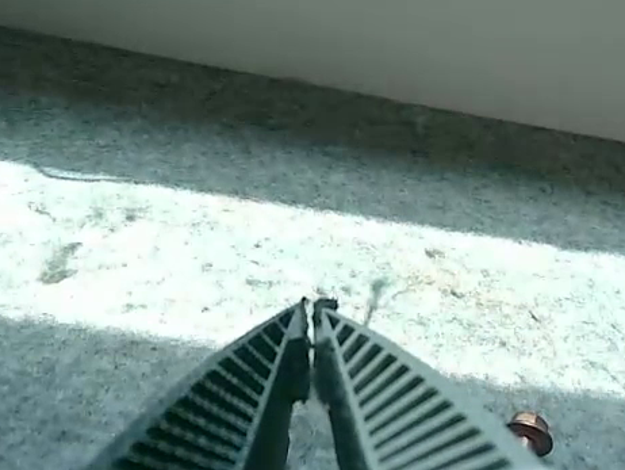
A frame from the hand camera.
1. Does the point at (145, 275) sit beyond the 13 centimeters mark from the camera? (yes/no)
Yes.
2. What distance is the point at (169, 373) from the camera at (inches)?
Approx. 9.6 inches.
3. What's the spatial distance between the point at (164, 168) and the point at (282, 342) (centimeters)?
Approx. 24.1 centimeters.
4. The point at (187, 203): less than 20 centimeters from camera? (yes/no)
No.
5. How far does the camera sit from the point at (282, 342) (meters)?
Approx. 0.122 meters.
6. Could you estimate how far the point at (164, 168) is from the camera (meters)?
Approx. 0.343 meters.
